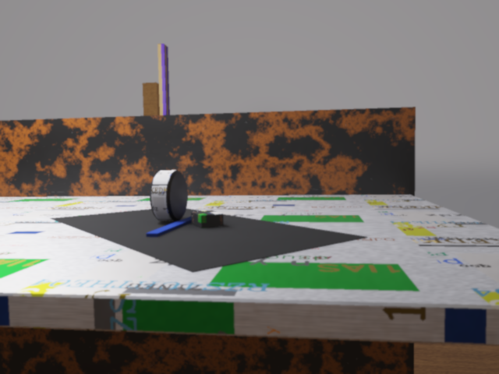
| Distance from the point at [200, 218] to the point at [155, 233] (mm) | 86 |
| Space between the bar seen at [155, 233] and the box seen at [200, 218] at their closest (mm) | 5 |
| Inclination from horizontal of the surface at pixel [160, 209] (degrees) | 65 |
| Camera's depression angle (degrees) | 4 |
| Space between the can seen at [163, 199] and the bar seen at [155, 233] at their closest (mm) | 9 |
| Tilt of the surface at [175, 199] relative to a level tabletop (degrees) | 90 |
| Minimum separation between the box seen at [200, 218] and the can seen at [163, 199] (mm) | 30 |
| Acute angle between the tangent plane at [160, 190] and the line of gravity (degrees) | 17 |
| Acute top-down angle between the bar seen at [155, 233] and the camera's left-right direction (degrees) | 77 |
